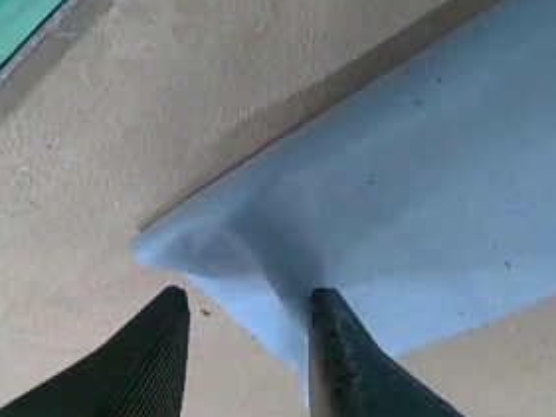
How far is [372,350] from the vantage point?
0.362 feet

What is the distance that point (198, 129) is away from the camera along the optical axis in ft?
0.454

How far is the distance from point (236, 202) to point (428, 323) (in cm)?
5.1

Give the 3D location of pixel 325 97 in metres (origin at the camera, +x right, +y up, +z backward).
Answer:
(0.008, 0.019, -0.132)

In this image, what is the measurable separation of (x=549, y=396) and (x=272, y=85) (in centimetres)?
10.5

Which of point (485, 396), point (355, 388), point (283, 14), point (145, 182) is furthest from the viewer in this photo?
point (485, 396)

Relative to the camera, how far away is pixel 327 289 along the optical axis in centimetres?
14.4

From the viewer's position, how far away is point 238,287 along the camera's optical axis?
0.529 ft

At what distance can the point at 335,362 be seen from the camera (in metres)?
0.105

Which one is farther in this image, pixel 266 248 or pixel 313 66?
pixel 266 248

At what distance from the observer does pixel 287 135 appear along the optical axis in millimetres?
138

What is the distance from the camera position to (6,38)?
112mm

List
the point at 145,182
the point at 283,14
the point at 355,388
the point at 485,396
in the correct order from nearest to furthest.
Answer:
the point at 355,388 < the point at 283,14 < the point at 145,182 < the point at 485,396

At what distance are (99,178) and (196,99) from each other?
2.8cm

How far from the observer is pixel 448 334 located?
0.168 metres

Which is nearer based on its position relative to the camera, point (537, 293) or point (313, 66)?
point (313, 66)

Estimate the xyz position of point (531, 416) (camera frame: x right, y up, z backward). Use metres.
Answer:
(0.061, -0.050, -0.187)

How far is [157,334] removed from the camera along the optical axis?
0.114 metres

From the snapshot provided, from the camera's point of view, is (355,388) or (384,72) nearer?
(355,388)

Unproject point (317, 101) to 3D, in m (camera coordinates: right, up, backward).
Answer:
(0.007, 0.018, -0.132)

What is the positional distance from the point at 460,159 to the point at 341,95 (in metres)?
0.024

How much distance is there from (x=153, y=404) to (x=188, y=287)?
2.59 inches
